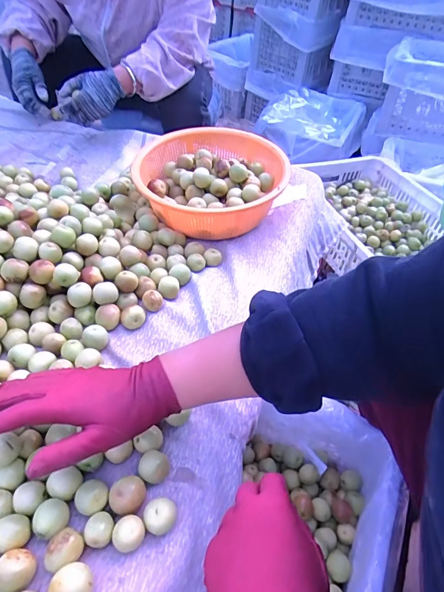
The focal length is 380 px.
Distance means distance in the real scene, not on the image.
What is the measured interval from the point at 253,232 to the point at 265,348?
0.381 m

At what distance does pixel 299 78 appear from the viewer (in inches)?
64.28

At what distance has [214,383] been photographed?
0.340 m

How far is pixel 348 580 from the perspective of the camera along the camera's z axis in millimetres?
477

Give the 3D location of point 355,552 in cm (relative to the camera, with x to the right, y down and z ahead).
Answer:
(17.4, 33.3, 49.1)

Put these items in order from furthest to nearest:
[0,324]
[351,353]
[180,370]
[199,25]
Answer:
1. [199,25]
2. [0,324]
3. [180,370]
4. [351,353]

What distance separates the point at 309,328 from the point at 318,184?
0.542 metres

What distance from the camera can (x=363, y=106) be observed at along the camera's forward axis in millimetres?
1722

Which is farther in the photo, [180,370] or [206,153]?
[206,153]

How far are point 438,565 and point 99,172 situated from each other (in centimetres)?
80.9

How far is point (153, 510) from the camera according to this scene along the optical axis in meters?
0.334

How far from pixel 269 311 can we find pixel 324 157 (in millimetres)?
1292

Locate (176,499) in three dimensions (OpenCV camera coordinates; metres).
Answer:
(-0.043, 0.194, 0.361)

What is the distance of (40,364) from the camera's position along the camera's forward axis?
1.460 feet

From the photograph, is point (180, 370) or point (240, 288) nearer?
point (180, 370)

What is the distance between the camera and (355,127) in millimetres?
1689

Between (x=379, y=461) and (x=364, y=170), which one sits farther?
(x=364, y=170)

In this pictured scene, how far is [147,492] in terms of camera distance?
1.188ft

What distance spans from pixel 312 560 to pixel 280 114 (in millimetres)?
1418

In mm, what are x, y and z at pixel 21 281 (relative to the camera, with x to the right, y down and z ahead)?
(-258, -18, 487)

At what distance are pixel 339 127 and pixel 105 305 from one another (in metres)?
1.475

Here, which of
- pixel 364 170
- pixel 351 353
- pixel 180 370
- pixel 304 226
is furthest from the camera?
pixel 364 170

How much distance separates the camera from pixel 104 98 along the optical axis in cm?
79.2
